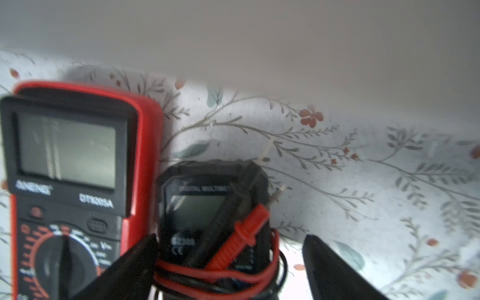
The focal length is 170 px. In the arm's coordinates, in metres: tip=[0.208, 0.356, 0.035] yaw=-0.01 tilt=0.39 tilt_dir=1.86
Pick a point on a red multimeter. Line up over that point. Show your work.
Red multimeter: at (82, 134)
Where the gripper would land: (233, 243)
Offset right in the picture ≈ -0.088 m
Offset up in the picture ≈ 0.056 m
Picture right, in the arm's axes = (cos(yaw), sin(yaw)) = (cos(-0.01), sin(-0.01)) = (1.000, -0.010)
Picture up, in the arm's axes = (-sin(yaw), cos(yaw)) = (0.010, 1.000)
Move = offset right * picture right + offset up * picture up = -0.088 * (1.000, -0.010) + 0.056 * (0.010, 1.000) = (-0.087, 0.057) m
Target = tip + move = (0.208, 0.356) + (-0.087, 0.057) = (0.121, 0.413) m
Distance to move = sqrt((-0.087)^2 + 0.057^2) = 0.104 m
Lined up before moving (within 0.02 m)? 0.104 >= 0.02, so no
